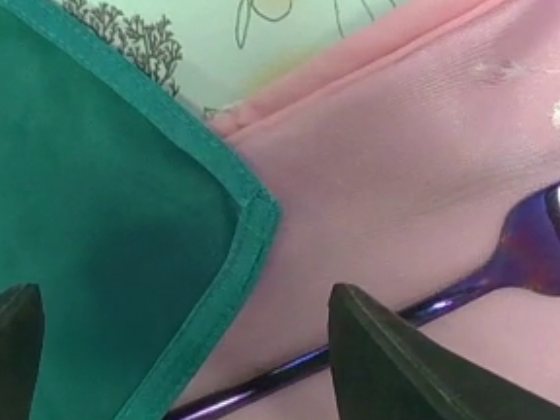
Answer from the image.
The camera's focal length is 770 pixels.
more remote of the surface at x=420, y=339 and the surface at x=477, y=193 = surface at x=477, y=193
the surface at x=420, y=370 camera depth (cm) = 10.1
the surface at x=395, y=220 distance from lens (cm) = 17.7
